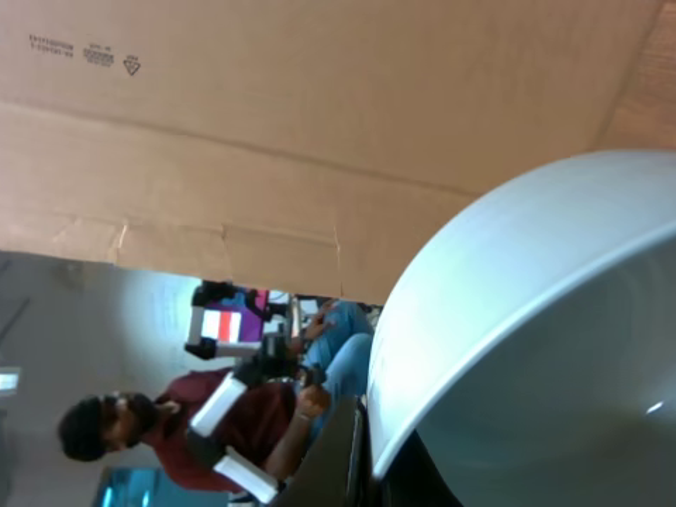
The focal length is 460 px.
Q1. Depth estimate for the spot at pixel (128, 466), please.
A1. ~357.7 centimeters

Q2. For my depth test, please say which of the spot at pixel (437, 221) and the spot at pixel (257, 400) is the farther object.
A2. the spot at pixel (257, 400)

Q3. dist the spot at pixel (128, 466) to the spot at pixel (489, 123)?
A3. ~399.8 centimeters

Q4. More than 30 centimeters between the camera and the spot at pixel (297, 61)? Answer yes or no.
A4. yes

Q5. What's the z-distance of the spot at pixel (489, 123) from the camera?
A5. ~43.4 centimeters

